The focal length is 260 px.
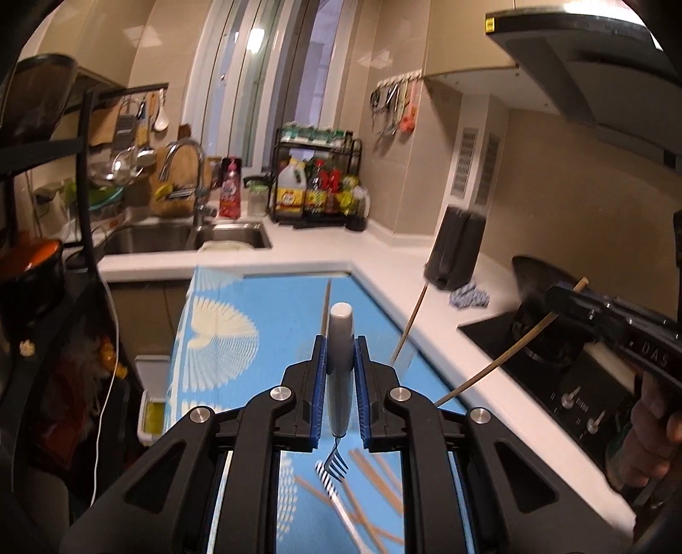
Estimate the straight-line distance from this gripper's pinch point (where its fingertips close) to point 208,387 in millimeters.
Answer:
356

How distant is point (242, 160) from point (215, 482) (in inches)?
53.36

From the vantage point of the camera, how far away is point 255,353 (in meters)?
0.47

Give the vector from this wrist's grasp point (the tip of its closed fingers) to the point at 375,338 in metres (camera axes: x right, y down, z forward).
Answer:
(0.077, 0.103, 0.449)

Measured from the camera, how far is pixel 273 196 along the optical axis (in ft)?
3.75

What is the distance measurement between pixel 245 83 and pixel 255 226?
753 millimetres

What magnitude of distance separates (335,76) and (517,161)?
3.176 feet

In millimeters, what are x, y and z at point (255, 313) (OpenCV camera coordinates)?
(-198, 83, 582)

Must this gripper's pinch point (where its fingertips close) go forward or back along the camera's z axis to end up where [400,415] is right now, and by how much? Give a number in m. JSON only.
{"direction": "back", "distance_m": 0.060}

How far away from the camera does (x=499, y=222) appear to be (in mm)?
913

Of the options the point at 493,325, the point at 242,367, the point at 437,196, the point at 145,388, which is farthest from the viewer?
the point at 437,196

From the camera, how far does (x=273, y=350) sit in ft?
1.61

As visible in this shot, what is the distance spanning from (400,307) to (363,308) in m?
0.11

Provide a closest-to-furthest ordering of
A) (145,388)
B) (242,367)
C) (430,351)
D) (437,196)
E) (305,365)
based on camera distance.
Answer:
(305,365)
(242,367)
(430,351)
(145,388)
(437,196)

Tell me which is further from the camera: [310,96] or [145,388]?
[310,96]

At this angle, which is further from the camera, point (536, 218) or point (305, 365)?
point (536, 218)

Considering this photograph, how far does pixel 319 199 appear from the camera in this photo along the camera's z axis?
3.678ft

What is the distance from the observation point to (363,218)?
1127 millimetres

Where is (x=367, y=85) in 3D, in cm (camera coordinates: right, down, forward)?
(13.1, -98.6, 107.7)

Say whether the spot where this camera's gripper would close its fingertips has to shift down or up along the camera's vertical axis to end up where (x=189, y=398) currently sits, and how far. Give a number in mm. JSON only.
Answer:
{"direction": "down", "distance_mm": 156}

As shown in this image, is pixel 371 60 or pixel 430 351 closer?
pixel 430 351

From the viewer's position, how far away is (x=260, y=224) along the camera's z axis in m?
1.09

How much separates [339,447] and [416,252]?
830 millimetres

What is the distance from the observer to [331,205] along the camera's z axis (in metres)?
1.18

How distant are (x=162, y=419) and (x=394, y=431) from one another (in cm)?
100.0

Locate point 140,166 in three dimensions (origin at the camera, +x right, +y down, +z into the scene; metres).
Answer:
(-0.868, -0.476, 0.805)

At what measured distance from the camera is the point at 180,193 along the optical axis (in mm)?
839
